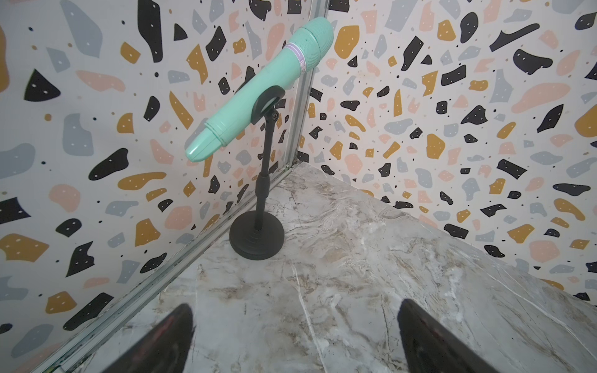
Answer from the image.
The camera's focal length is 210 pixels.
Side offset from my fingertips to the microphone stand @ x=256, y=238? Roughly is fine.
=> 8 centimeters left
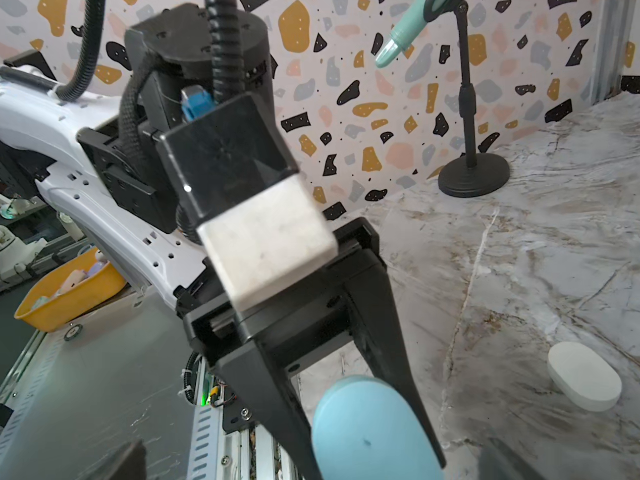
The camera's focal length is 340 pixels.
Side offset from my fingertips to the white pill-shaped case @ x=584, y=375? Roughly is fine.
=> 24 centimeters right
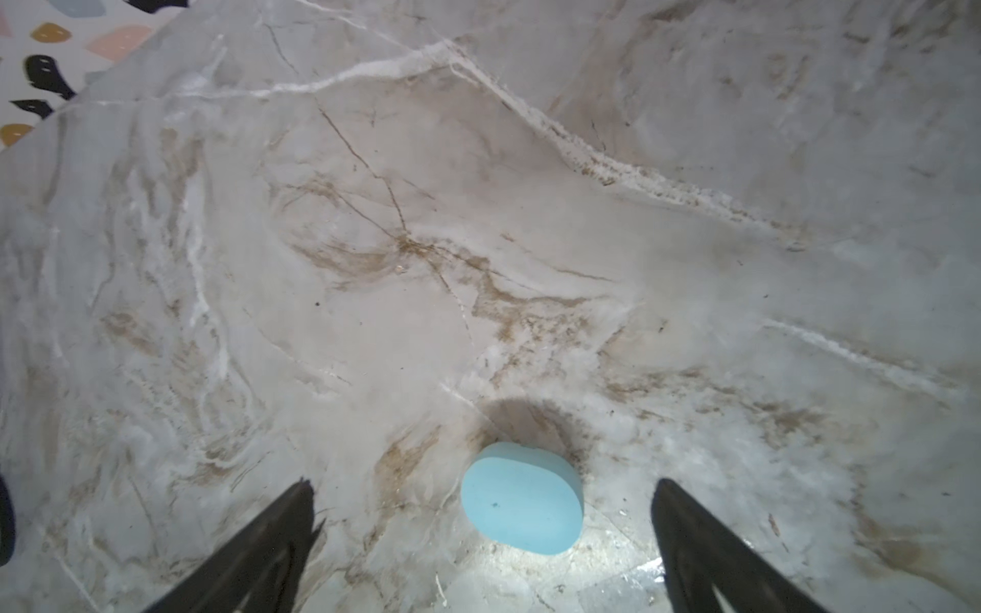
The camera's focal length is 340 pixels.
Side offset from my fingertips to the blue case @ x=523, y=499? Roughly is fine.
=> 2 centimeters right
